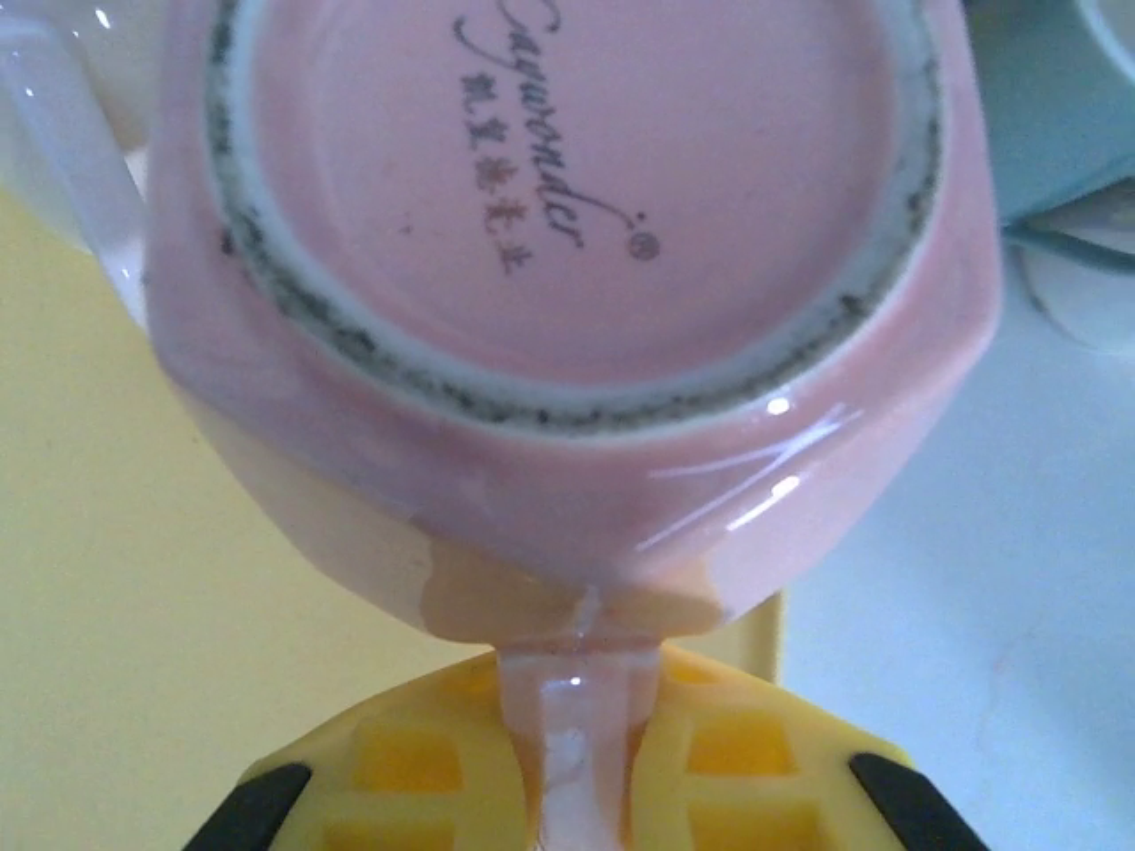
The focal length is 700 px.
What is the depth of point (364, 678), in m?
0.20
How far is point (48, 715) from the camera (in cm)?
18.6
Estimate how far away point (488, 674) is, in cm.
8.0
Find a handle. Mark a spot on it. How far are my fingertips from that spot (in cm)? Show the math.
Where the fingertips would meet: pixel (580, 684), depth ~ 9.4 cm
Handle: pixel (41, 71), depth ~ 13.1 cm
Ahead = object depth - fingertip depth = 13.1 - 9.4 = 3.7 cm
Right of the fingertips ~ -10.2 cm
Down from the fingertips ~ -10.2 cm
Distance = sqrt(ahead**2 + right**2 + down**2) = sqrt(3.7**2 + (-10.2)**2 + (-10.2)**2) = 14.9 cm
